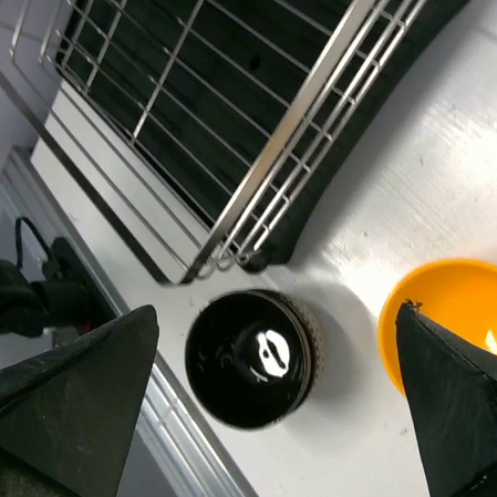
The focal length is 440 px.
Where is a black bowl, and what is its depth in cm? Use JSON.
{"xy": [252, 348], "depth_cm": 40.4}
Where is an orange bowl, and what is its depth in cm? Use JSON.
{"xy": [476, 299], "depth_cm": 31.0}
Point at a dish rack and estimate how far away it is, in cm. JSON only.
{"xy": [240, 100], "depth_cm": 41.8}
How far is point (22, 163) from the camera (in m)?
0.680
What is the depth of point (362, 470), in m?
0.389
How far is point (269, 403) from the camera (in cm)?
37.2
